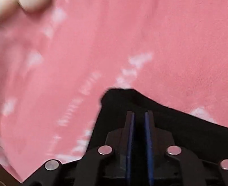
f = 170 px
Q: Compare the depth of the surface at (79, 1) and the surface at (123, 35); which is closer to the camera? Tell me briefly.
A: the surface at (123, 35)
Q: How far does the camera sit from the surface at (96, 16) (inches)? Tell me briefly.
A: That's 13.7 inches.
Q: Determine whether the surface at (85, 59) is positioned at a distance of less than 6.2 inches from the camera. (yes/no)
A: No.
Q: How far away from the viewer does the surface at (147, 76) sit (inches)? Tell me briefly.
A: The camera is 8.3 inches from the surface at (147, 76).
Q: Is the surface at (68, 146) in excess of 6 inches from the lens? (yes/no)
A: Yes.
